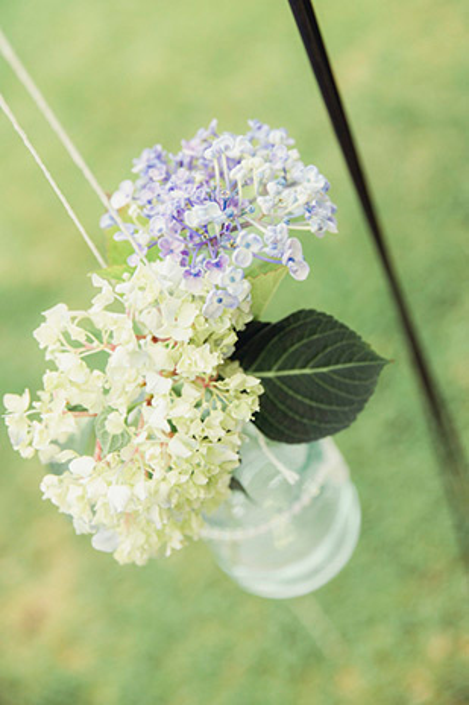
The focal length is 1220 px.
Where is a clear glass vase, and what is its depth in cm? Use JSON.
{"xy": [286, 518], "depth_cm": 67.6}
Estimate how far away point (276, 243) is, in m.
0.492
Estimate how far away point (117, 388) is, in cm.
49.1
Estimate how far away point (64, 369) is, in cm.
49.3
